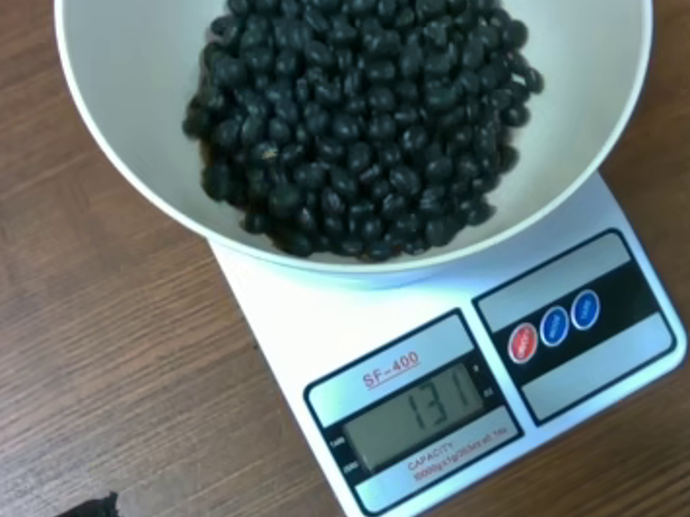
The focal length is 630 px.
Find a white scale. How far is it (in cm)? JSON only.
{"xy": [446, 370], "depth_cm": 24.4}
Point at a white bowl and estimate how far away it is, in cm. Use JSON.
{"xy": [135, 10], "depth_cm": 20.2}
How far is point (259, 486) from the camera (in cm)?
25.0
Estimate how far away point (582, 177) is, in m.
0.171
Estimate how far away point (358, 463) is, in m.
0.237
